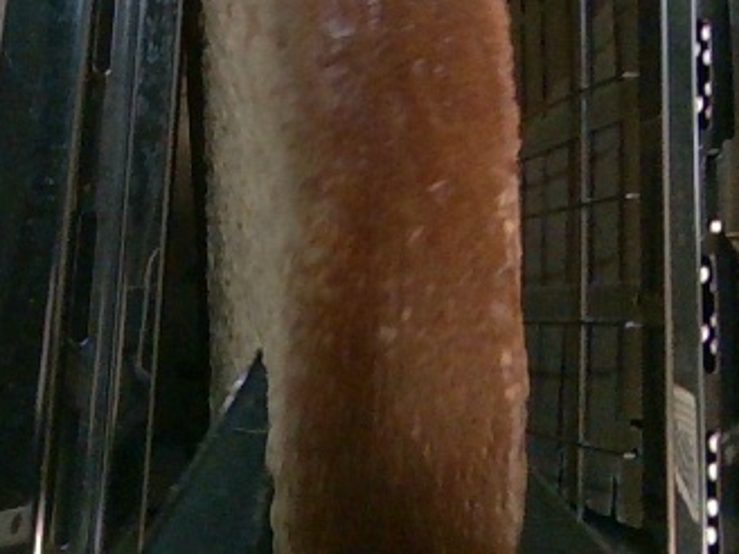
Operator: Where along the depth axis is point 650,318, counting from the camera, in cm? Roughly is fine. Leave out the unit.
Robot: 18
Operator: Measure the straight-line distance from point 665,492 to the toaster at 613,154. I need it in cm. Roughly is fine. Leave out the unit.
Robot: 7
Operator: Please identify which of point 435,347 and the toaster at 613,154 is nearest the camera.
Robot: point 435,347
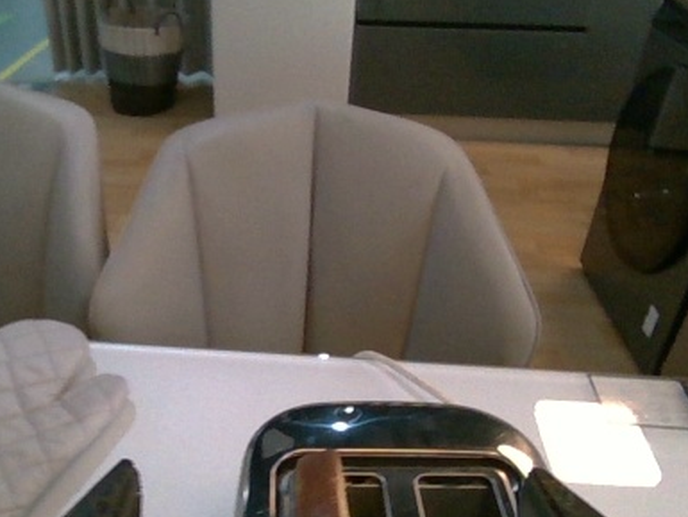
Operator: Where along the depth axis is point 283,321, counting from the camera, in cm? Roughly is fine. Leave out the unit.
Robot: 88
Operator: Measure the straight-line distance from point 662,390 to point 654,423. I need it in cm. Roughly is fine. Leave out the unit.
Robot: 5
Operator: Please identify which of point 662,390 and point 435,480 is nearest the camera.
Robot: point 435,480
